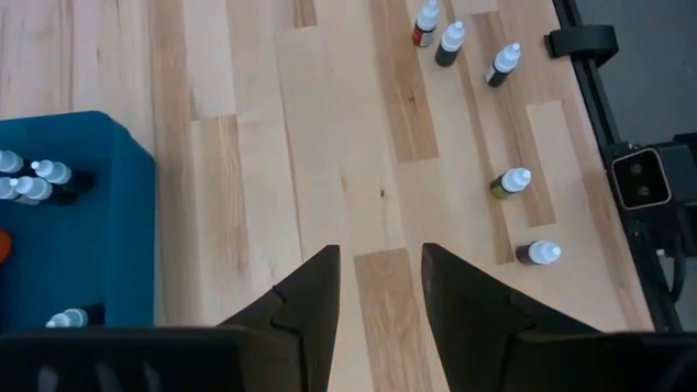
- What is the depth value of the spot at pixel (584, 233)? Give it in cm. Answer in JSON.
- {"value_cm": 30.1}
- In this picture, how far from the camera is the spot at pixel (345, 152)? Give it in cm. Answer in JSON.
- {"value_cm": 32.3}
- Depth estimate for the spot at pixel (120, 208), please. Give it in cm. Answer in JSON.
- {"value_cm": 26.6}
